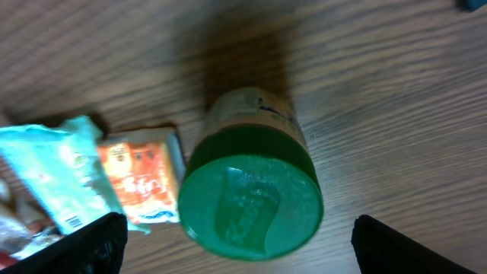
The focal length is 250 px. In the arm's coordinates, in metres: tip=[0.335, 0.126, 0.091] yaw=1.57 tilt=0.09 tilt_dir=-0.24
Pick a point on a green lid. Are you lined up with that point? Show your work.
Green lid: pixel (251, 200)
Where the gripper would land: (241, 199)
Gap right in the picture ≈ 0.004 m
Gap up in the picture ≈ -0.001 m
Picture right, in the arm's axes = (cos(yaw), sin(yaw)) = (cos(1.57), sin(1.57)) = (0.001, 1.000)
Picture up, in the arm's axes = (-sin(yaw), cos(yaw)) = (-1.000, 0.001)
Move = gap right × picture right + gap up × picture up = 0.004 × (0.001, 1.000) + (-0.001) × (-1.000, 0.001) = (0.001, 0.004) m
New position = tip + move = (0.335, 0.126) + (0.001, 0.004) = (0.336, 0.130) m
Length of the move = √(0.001² + 0.004²) = 0.004 m
Lined up (within 0.02 m)? 0.004 < 0.02, so yes
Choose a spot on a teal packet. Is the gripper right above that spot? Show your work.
Teal packet: pixel (51, 157)
Where the gripper would land: (241, 199)
Gap right in the picture ≈ -0.130 m
Gap up in the picture ≈ -0.016 m, after correcting for the viewing angle (in raw pixels, the point is above the landing spot)
Picture right, in the arm's axes = (cos(yaw), sin(yaw)) = (cos(1.57), sin(1.57)) = (0.001, 1.000)
Picture up, in the arm's axes = (-sin(yaw), cos(yaw)) = (-1.000, 0.001)
Move = gap right × picture right + gap up × picture up = -0.130 × (0.001, 1.000) + (-0.016) × (-1.000, 0.001) = (0.016, -0.130) m
New position = tip + move = (0.335, 0.126) + (0.016, -0.130) = (0.351, -0.004) m
Length of the move = √(0.016² + (-0.130)²) = 0.131 m
Lined up (within 0.02 m)? 0.131 ≥ 0.02, so no
